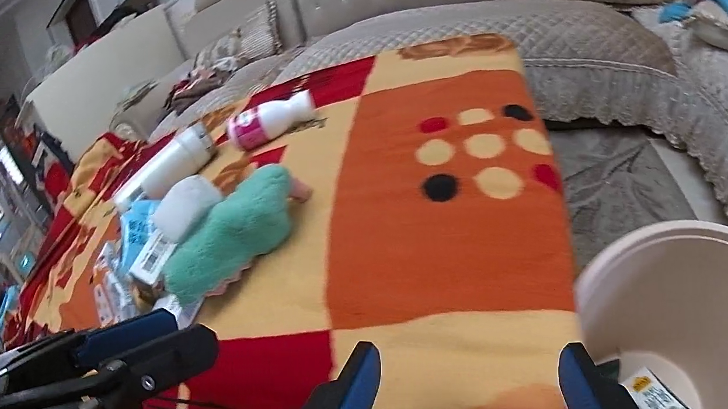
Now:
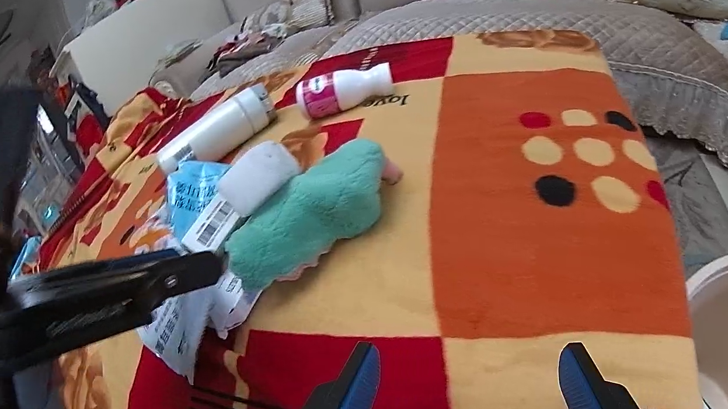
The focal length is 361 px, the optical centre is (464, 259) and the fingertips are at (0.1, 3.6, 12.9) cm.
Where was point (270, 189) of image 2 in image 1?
[192, 217]
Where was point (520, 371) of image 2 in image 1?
[394, 354]
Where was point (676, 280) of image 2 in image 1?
[556, 257]
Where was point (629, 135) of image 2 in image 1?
[523, 124]
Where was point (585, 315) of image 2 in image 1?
[459, 298]
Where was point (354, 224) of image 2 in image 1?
[266, 240]
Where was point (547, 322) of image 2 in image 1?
[423, 307]
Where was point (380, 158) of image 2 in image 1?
[285, 179]
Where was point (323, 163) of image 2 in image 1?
[237, 190]
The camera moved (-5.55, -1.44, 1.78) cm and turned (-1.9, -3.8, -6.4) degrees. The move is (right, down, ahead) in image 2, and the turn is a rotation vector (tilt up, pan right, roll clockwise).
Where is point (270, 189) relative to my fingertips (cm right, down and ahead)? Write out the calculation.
Same point in image 1: (192, 217)
Lens distortion: too large to triangulate
Depth by eye ≈ 19.3 cm
Right of the camera ≈ -11.7 cm
Down from the camera ≈ -4.2 cm
From the fingertips = (right, down, depth) - fingertips = (-11.7, -4.2, 19.3) - (0.1, 3.6, 12.9) = (-11.8, -7.8, 6.4) cm
If I closed now, would that point be between the fingertips? no
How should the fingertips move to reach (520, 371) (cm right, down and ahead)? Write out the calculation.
Same point in image 1: (394, 354)
Lens distortion: small
Without the rotation = (394, 354) rotated by (1.9, 3.8, 6.4) degrees = (410, 333)
Shift in x = 410 - 520 = -110 px
Pixels from centre = 410 - 464 = -54 px
Depth = (focal length × move right - pixels from centre × move ahead) / shift = (361 × (-5.55) - (-54) × 1.78) / (-110) = (-2003.55 - (-96.12)) / (-110) = -1907.43 / (-110) = 17.3 cm
Right of the camera ≈ 2.8 cm
Down from the camera ≈ 5.6 cm
From the fingertips = (right, down, depth) - fingertips = (2.8, 5.6, 17.3) - (0.1, 3.6, 12.9) = (2.7, 2.0, 4.4) cm
If I closed now, would that point be between the fingertips? no
